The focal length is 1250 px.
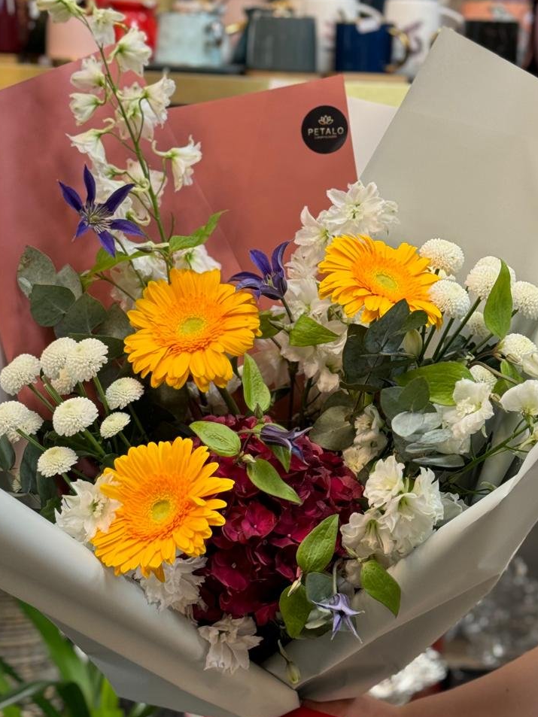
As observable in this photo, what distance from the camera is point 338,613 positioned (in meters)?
0.65

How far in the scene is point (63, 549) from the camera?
0.64 meters

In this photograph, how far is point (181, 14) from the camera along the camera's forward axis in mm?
1601

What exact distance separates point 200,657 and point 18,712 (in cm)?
84

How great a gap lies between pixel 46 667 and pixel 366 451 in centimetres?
120

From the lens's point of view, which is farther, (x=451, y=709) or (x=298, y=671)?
(x=451, y=709)

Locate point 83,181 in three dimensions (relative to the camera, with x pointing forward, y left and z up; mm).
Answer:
(788, 117, 111)

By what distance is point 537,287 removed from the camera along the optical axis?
2.40 feet

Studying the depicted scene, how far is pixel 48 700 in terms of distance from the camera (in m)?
1.54

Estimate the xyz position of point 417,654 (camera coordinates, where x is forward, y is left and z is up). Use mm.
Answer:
(789, -93, -187)

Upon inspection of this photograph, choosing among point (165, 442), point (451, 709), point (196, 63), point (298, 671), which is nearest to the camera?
point (165, 442)

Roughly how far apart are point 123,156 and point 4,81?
853mm

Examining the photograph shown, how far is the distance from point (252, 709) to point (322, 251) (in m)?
0.29

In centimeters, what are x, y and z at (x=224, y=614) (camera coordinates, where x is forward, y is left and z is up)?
(72, 3, -15)

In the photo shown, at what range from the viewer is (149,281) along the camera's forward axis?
2.38 ft

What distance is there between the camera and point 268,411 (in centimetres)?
76

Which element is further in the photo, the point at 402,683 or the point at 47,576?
the point at 402,683

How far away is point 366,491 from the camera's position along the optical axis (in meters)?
0.63

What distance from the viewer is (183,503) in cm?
62

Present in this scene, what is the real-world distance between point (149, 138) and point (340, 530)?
0.25 metres

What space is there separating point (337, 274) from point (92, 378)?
166mm

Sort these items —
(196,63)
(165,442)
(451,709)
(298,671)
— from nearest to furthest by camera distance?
(165,442)
(298,671)
(451,709)
(196,63)
